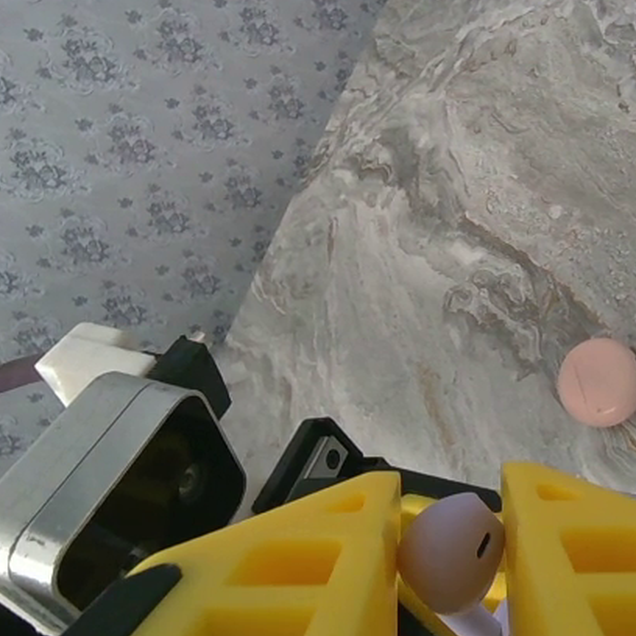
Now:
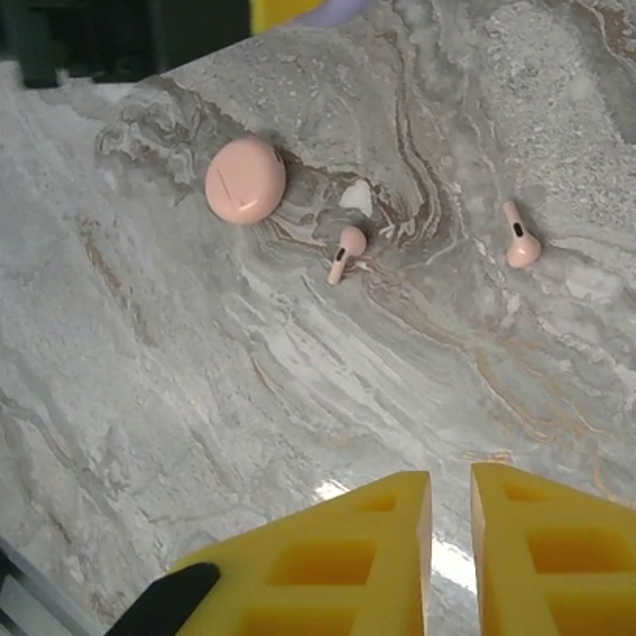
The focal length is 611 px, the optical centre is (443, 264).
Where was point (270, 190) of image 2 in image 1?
[628, 400]
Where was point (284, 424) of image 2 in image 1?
out of view
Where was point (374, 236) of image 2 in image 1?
out of view
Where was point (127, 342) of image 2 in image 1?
hidden
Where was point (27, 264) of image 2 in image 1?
[369, 395]
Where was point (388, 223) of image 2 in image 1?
out of view
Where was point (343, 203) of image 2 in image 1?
out of view
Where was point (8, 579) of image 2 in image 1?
out of view
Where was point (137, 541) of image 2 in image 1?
out of view
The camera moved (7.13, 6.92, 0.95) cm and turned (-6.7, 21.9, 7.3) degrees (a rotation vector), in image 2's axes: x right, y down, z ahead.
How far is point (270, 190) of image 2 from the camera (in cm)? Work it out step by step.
In image 1: (628, 400)
Lens distortion: small
With the camera's turn undone = (628, 400) rotated by (6.7, -21.9, -7.3) degrees = (399, 313)
Shift in x = 399 - 270 = 129 px
Pixels from centre = 399 - 443 = -44 px
Depth = (focal length * move right - pixels from centre * move ahead) / shift = (611 * 7.13 - (-44) * 0.95) / 129 = (4356.43 - (-41.8)) / 129 = 4398.23 / 129 = 34.1 cm
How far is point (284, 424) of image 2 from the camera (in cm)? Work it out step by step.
In image 1: out of view, so can't triangulate
Depth ≈ 32.7 cm
